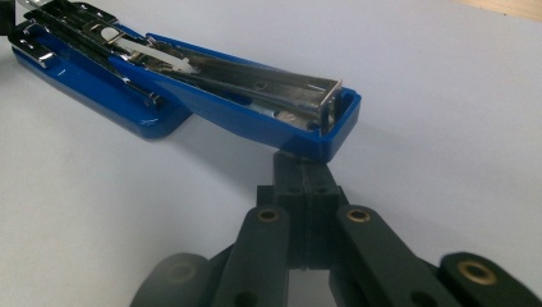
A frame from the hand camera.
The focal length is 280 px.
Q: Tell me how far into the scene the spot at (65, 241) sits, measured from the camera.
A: 11.2 centimeters.
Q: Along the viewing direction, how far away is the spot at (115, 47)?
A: 13.4 centimeters.
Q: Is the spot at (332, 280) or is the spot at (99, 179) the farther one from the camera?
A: The spot at (99, 179).
